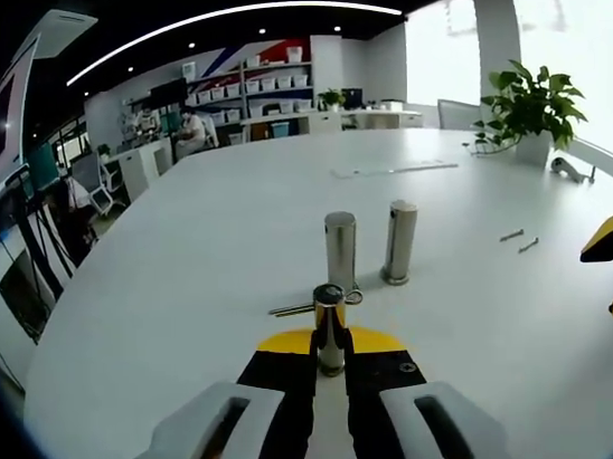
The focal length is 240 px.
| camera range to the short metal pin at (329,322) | 0.1 m |
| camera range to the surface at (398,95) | 3.8 m |
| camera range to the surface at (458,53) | 2.1 m |
